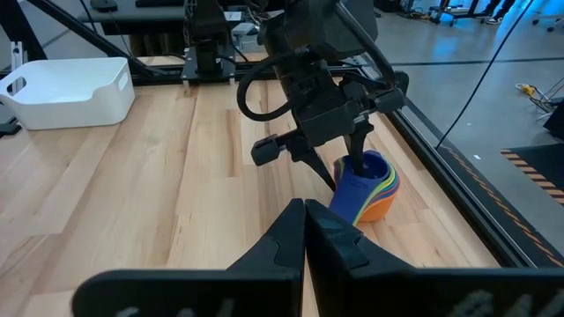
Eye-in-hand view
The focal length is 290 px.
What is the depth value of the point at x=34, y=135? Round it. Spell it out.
Fifty-one centimetres
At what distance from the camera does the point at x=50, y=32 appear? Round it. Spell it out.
Sixty-two centimetres
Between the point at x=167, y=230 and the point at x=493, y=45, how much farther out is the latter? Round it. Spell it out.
Three hundred centimetres
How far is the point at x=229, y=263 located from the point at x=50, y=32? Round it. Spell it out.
Sixty-seven centimetres
